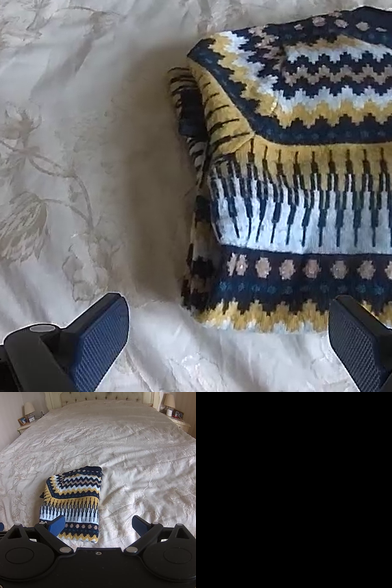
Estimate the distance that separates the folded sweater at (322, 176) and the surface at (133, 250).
around 5.7 inches
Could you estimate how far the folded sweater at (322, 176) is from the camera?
around 12.7 inches
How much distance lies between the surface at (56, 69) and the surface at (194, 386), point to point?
around 12.0 inches
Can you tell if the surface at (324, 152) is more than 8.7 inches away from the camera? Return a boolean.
true
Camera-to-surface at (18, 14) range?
around 18.5 inches
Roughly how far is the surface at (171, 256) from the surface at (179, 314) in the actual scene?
around 1.7 inches
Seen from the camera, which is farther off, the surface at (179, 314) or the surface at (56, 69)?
the surface at (56, 69)
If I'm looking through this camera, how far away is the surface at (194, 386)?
around 12.1 inches
